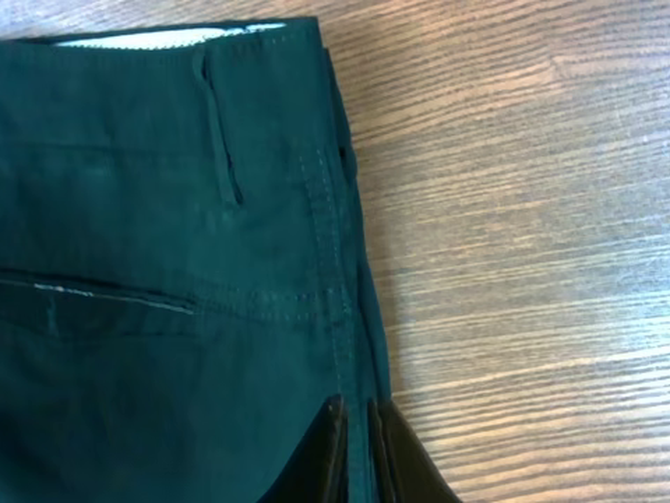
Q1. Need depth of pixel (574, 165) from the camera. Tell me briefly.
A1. In camera coordinates, pixel (574, 165) has a depth of 17.9 centimetres.

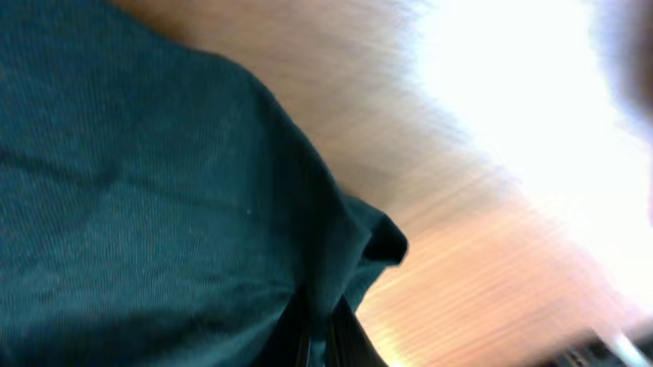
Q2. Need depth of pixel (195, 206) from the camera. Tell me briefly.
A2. In camera coordinates, pixel (195, 206) has a depth of 7.9 centimetres.

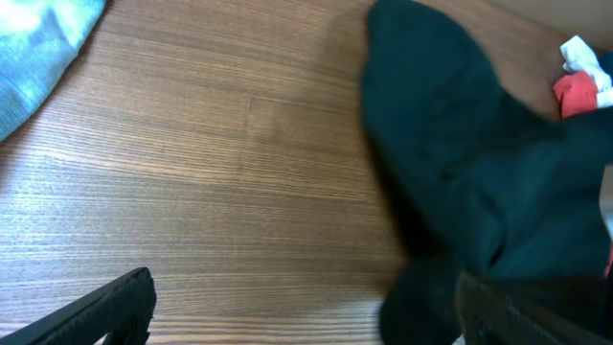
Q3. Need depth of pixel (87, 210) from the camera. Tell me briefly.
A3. In camera coordinates, pixel (87, 210) has a depth of 26.0 centimetres.

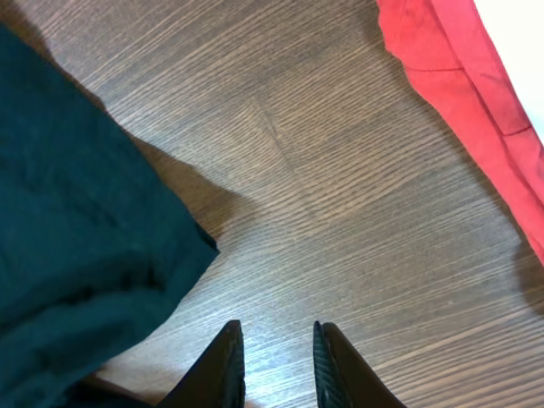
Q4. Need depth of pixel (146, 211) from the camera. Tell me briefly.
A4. In camera coordinates, pixel (146, 211) has a depth of 27.8 centimetres.

